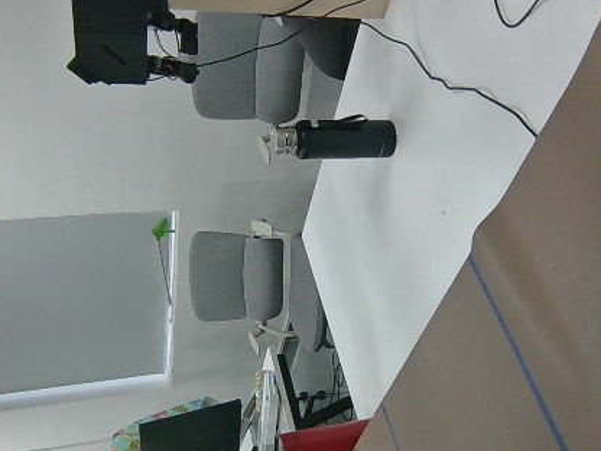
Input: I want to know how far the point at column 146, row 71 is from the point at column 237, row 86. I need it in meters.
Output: 1.475
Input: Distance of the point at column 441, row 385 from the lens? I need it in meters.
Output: 0.912
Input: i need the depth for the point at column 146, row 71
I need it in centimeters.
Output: 123.7
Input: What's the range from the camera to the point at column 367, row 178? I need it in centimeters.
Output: 138.4
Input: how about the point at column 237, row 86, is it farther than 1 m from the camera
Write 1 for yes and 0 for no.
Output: 1
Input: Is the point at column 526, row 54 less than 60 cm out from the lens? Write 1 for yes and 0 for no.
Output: 0
